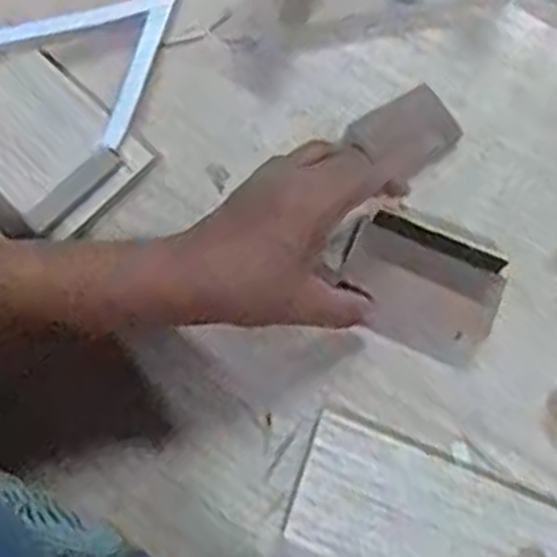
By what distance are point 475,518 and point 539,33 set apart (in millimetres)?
308

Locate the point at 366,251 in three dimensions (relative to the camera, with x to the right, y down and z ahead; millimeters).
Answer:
(50, -17, 481)

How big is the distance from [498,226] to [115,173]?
234 mm

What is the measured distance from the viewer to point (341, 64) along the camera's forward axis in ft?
1.752

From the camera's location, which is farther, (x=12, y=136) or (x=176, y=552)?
(x=12, y=136)

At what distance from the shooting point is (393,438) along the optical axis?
0.474 m

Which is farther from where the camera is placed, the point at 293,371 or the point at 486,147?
the point at 486,147

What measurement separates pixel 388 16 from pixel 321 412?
0.257 meters

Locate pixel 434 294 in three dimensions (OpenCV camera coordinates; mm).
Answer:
(89, 8, 485)

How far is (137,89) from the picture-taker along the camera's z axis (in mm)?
498

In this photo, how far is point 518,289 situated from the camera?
19.90 inches

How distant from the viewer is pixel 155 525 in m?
0.458

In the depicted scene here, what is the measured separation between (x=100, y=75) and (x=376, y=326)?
235mm

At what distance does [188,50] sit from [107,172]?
0.107 metres

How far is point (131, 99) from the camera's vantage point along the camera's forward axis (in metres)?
0.492

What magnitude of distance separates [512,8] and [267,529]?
36.4cm

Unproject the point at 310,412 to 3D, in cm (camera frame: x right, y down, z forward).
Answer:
(1.7, 7.2, 47.5)

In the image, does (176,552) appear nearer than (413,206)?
Yes

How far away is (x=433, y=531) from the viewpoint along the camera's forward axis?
461mm

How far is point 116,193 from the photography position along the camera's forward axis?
0.489 m

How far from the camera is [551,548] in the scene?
1.535 ft
